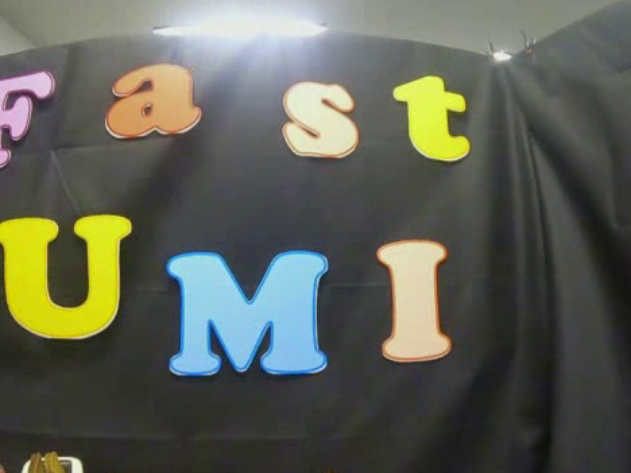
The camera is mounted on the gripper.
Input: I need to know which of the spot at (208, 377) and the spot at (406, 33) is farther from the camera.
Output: the spot at (406, 33)
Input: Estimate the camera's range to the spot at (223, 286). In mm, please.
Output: 904 millimetres
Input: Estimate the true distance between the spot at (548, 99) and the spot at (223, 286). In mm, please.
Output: 1036 millimetres
